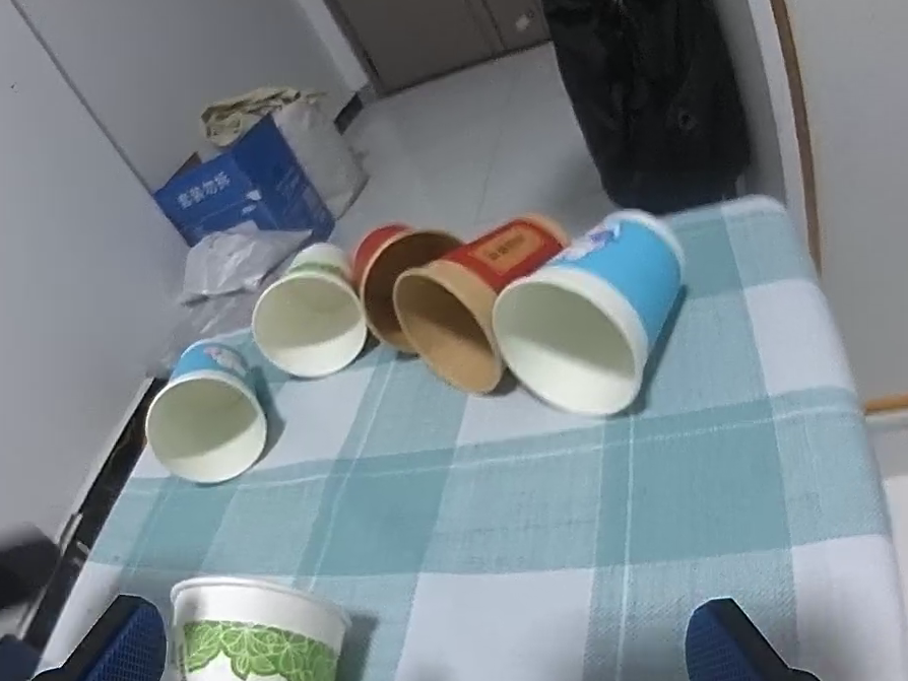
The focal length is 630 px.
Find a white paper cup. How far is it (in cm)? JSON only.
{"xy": [308, 314], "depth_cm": 39.0}
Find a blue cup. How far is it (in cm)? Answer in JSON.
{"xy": [206, 418], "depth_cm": 36.2}
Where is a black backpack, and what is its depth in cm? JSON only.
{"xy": [635, 29], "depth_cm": 42.6}
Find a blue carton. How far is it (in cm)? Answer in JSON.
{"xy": [257, 181], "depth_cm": 140.5}
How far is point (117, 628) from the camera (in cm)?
9.2
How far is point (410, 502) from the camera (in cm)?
29.2
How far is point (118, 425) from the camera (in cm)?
129.6
